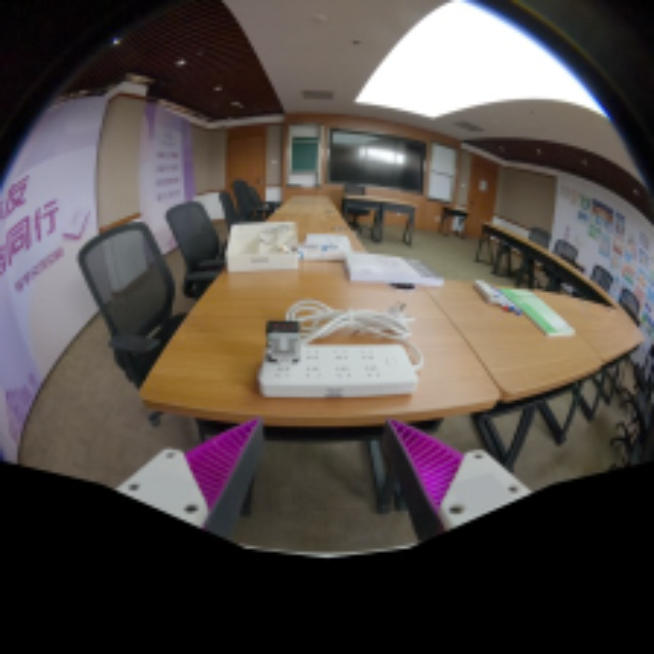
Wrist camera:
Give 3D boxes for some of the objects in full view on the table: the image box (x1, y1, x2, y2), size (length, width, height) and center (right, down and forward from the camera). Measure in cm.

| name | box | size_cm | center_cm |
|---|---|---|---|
| white power strip | [260, 345, 418, 397] | [21.3, 7.8, 2.8] | [1.7, 6.7, 36.5] |

